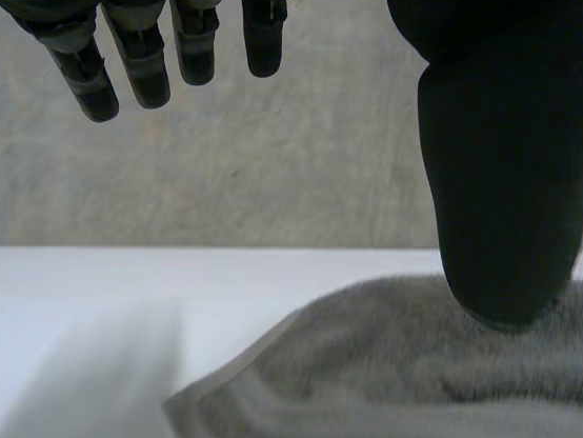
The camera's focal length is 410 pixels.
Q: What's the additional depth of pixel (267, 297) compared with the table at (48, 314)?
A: About 0.073 m.
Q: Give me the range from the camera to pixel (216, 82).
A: About 0.511 m.
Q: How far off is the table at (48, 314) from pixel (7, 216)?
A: About 0.227 m.
